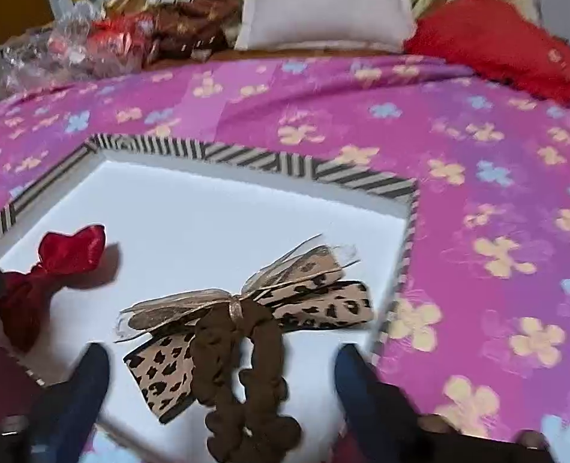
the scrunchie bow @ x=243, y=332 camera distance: 7.0 inches.
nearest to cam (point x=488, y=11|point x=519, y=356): Point x=519, y=356.
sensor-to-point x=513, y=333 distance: 7.7 inches.
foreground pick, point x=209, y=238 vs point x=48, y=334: Point x=48, y=334.
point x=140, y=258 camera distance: 10.2 inches.
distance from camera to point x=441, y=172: 12.6 inches.
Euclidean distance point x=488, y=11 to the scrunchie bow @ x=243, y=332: 31.0 inches.
